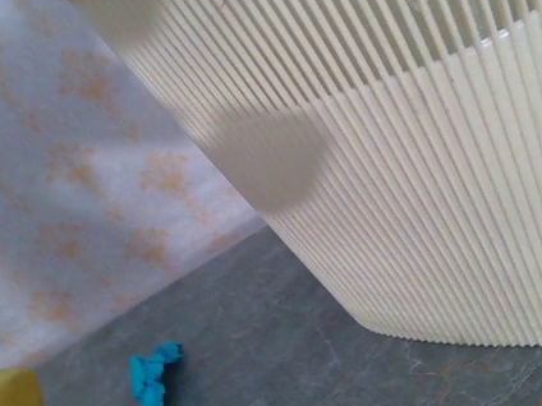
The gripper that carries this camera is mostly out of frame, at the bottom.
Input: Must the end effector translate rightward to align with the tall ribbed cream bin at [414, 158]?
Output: Yes.
